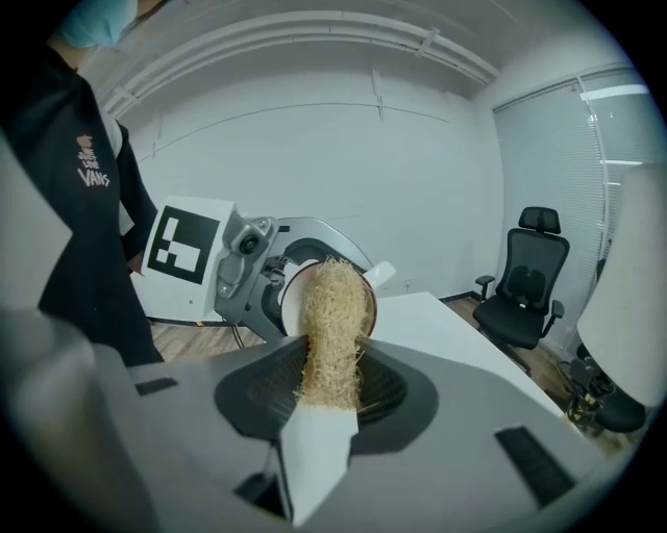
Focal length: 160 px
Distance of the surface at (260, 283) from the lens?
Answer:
0.13 meters
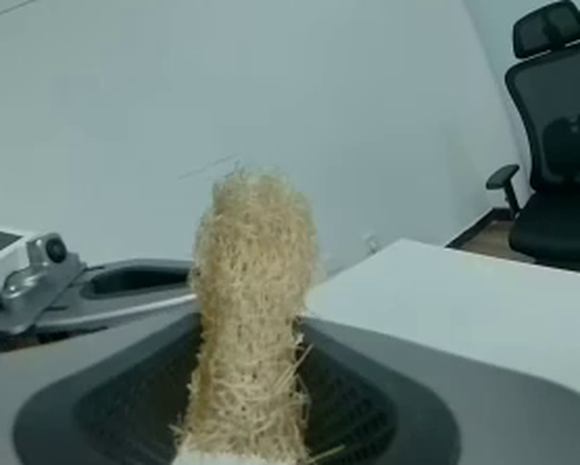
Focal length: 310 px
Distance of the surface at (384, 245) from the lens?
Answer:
1.80 meters
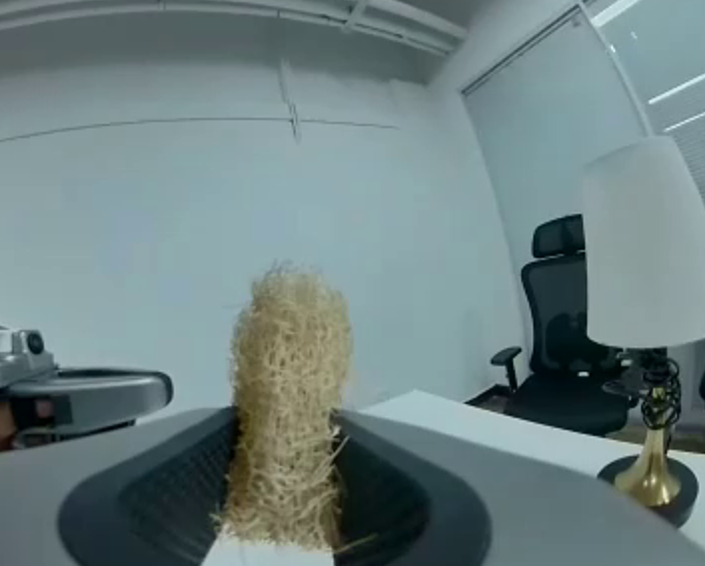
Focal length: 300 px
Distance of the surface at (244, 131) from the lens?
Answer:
1.59 meters
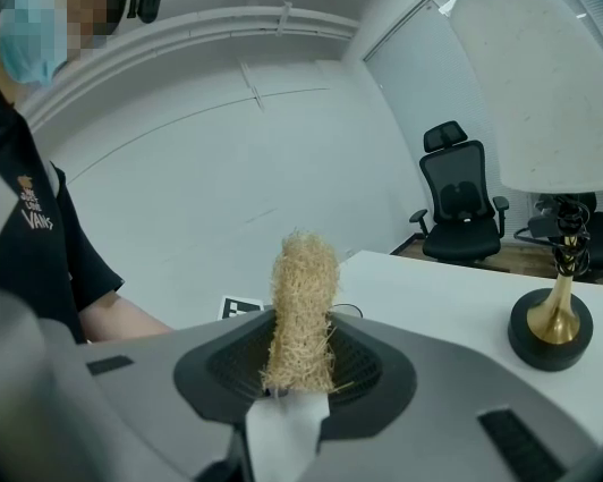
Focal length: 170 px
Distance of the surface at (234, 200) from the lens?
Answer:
1.34 meters
